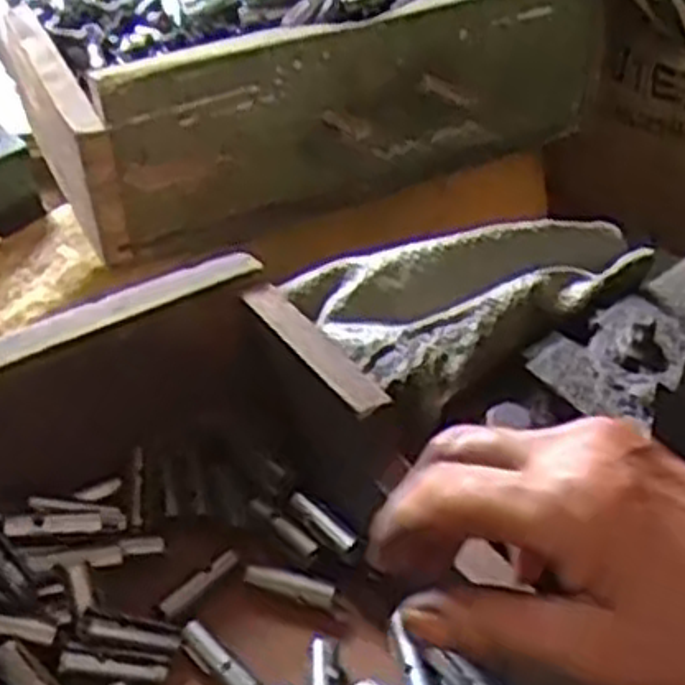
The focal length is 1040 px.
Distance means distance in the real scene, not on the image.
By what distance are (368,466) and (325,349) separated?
5.0 centimetres

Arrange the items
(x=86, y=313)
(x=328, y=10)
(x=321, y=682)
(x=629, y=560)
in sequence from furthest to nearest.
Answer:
1. (x=328, y=10)
2. (x=86, y=313)
3. (x=321, y=682)
4. (x=629, y=560)

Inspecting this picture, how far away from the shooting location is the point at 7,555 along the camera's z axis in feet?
1.289

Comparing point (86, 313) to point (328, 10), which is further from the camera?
point (328, 10)

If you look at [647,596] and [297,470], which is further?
[297,470]

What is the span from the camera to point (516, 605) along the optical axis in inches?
11.77

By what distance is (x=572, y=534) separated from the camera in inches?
11.04

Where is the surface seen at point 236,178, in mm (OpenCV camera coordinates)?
(-61, -94, 602)

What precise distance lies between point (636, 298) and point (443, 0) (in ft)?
0.771

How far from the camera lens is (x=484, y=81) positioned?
2.116 ft

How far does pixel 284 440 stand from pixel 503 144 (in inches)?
12.79

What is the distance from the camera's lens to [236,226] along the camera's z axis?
0.629 metres

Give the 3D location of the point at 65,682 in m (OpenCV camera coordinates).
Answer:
(-0.098, 0.120, 0.381)

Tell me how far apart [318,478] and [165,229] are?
0.228 m

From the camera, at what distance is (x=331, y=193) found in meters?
0.633

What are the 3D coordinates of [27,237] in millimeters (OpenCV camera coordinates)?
(-187, -63, 634)

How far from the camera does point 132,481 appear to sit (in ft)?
1.479

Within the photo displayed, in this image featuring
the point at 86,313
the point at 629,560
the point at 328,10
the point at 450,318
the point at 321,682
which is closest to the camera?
the point at 629,560

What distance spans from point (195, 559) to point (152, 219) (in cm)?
23.3

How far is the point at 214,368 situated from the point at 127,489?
63 mm

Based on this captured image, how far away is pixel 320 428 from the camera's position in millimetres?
418

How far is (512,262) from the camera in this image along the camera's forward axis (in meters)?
0.516

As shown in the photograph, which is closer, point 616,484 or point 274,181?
point 616,484
